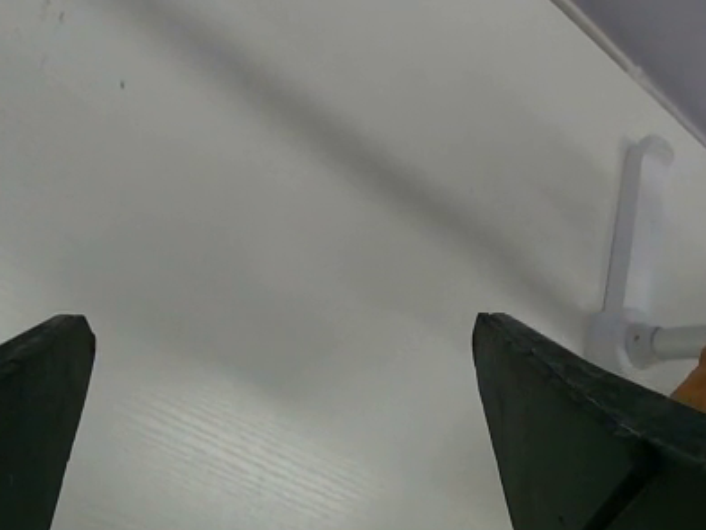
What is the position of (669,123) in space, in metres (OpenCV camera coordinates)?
(0.291, -0.131, 0.663)

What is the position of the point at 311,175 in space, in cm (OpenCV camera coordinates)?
(-2.6, -5.6, 43.9)

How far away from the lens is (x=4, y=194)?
33.8 centimetres

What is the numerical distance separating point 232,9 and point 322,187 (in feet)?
0.402

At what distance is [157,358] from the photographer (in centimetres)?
36.9

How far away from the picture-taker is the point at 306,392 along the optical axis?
41.5 cm

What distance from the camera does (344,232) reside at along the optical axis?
44.6cm

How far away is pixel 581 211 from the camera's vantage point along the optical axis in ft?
1.885

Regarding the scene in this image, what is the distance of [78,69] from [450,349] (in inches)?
11.40

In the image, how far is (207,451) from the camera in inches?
14.83

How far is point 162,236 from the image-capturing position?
381mm

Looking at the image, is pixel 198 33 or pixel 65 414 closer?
pixel 65 414

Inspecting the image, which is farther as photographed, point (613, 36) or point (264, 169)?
point (613, 36)

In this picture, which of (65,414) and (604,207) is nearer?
(65,414)

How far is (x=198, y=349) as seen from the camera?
1.255ft

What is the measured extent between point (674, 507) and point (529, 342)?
5.2 cm

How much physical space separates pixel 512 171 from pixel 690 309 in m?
0.228

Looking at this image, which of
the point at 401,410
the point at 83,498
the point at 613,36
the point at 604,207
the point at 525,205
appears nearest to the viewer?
the point at 83,498

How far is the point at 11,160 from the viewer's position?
343 mm

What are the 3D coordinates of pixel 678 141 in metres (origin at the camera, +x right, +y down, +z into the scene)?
(0.300, -0.115, 0.666)

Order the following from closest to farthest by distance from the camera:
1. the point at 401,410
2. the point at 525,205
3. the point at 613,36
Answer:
the point at 401,410, the point at 525,205, the point at 613,36

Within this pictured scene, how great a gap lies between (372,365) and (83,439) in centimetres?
17.9

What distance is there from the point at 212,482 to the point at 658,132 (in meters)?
0.507
